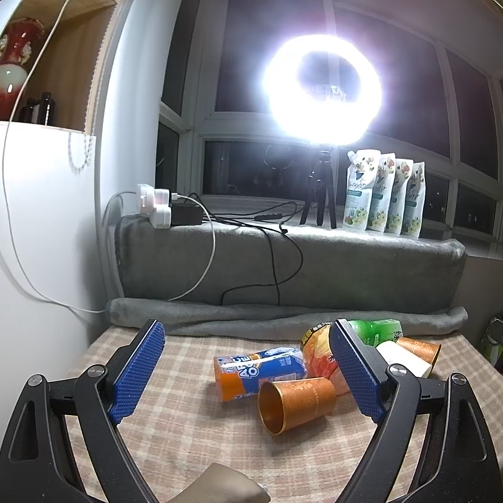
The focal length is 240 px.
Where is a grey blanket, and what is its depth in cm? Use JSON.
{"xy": [183, 318], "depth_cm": 42.2}
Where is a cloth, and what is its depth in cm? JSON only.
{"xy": [179, 428], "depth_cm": 22.9}
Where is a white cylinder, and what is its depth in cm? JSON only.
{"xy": [394, 353], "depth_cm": 28.4}
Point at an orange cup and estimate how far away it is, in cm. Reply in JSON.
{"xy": [286, 404], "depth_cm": 21.9}
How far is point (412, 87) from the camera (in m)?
0.90
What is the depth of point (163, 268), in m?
0.45
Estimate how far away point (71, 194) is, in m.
0.34
